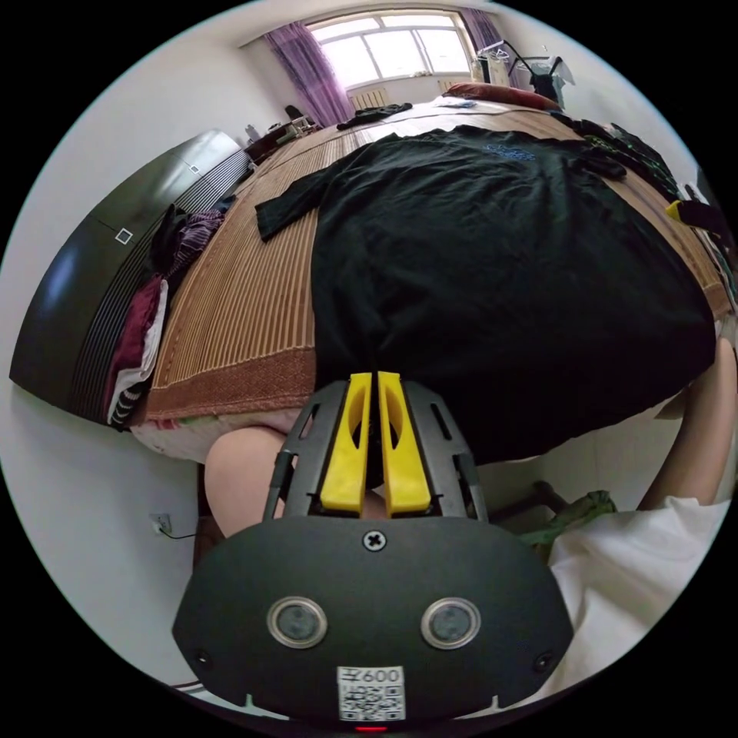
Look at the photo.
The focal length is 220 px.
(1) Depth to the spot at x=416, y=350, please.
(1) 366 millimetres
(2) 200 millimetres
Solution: 2
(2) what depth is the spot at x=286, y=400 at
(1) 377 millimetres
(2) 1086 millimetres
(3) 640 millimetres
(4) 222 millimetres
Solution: 4
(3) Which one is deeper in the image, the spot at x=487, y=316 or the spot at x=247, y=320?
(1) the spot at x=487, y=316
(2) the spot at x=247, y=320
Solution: 2
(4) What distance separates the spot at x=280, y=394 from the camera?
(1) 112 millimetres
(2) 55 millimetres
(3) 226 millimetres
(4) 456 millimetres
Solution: 3
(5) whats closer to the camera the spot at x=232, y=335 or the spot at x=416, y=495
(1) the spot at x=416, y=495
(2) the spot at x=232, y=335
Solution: 1
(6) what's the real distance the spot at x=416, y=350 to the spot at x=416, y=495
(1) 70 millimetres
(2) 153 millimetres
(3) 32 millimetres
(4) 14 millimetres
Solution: 2
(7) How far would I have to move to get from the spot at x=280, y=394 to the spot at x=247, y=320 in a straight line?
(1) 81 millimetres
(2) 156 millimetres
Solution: 2
